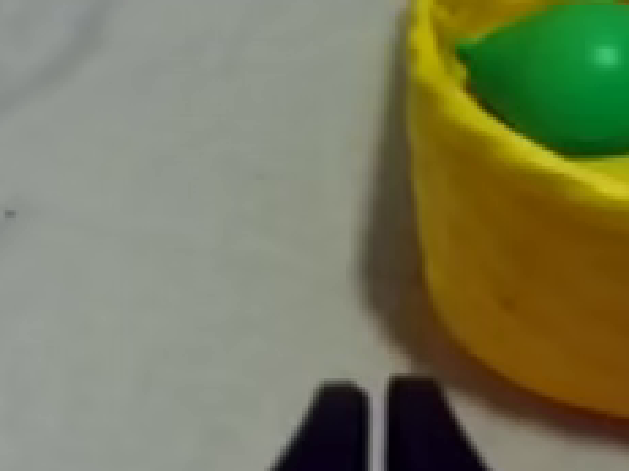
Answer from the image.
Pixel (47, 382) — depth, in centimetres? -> 31.2
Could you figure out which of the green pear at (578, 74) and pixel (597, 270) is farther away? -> green pear at (578, 74)
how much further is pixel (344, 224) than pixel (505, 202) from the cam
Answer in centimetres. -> 11.0
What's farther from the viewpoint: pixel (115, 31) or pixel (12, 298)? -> pixel (115, 31)
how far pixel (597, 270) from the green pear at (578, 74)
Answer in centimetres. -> 11.8
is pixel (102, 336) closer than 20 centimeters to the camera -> no
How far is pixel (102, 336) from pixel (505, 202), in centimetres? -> 13.9
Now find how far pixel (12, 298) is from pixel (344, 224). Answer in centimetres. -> 11.6
